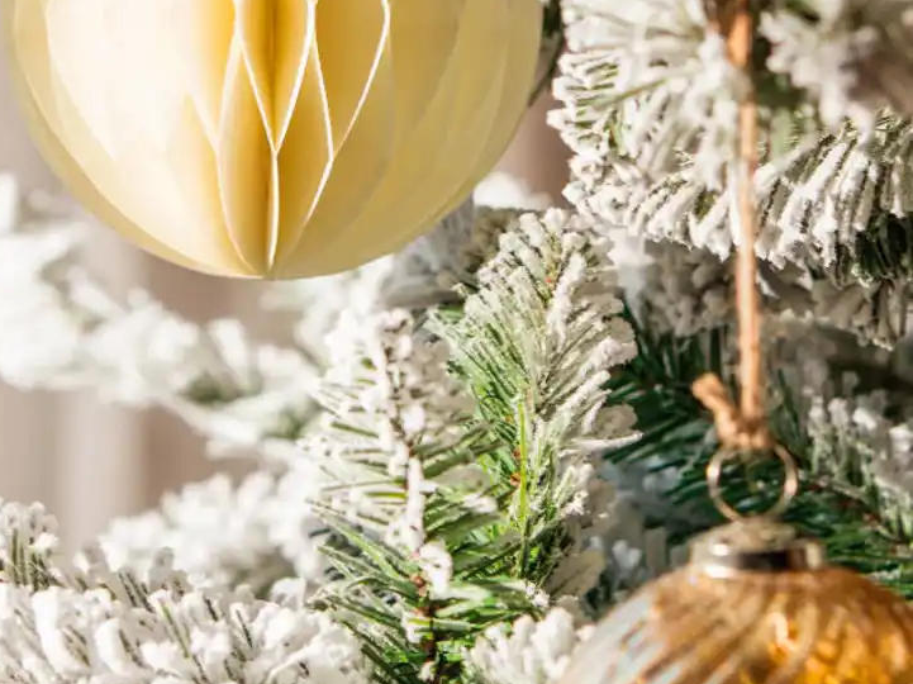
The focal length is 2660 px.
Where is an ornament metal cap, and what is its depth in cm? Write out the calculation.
Location: (755, 549)
Opposite edges: (692, 546), (823, 550)
Apparent size = sqrt((823 - 692)^2 + (550 - 546)^2) = 131 px
Actual size: about 1.9 cm
Depth = focal length * actual size / apparent size = 2660 * 1.9 / 131 = 38.6 cm
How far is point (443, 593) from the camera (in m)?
0.46
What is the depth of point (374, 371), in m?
0.46
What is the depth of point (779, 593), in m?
0.38
